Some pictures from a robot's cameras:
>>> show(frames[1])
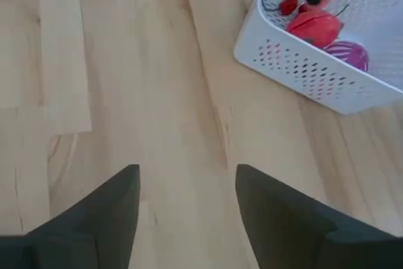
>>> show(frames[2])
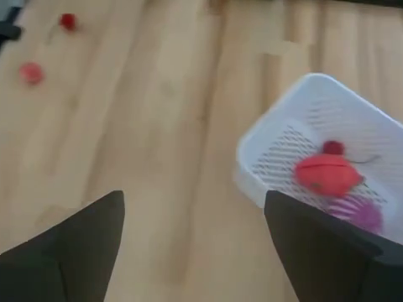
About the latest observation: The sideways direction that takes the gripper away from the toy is left.
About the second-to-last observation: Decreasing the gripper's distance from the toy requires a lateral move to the right.
